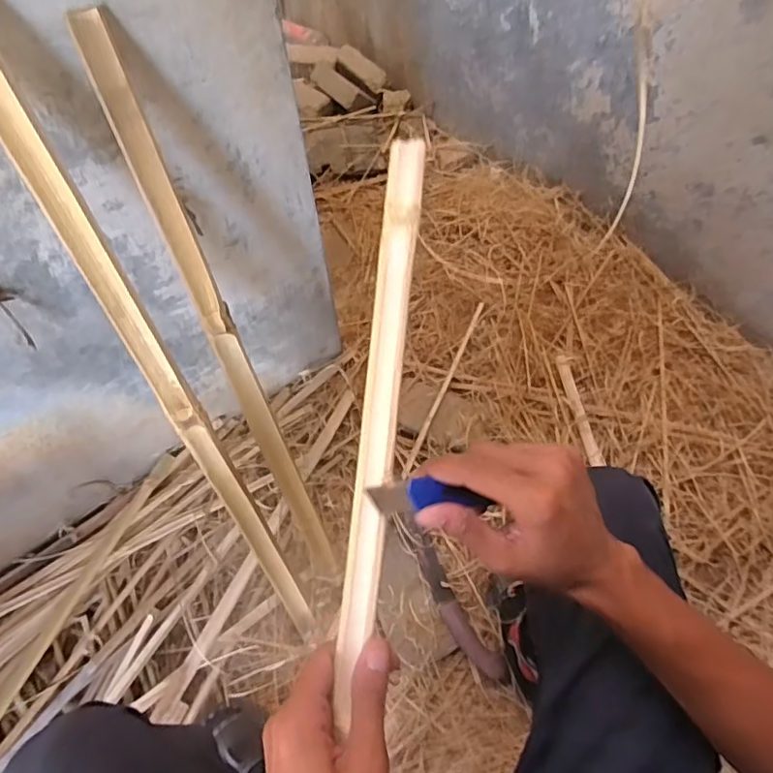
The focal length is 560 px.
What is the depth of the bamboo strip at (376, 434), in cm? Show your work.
Edge pixels: (409, 138), (342, 735)
True size ≈ 38.0 cm
Apparent size = √((409 − 342)² + (735 − 138)²) = 601 px
Depth = focal length × true size ÷ apparent size = 560 × 38.0 ÷ 601 = 35.4 cm
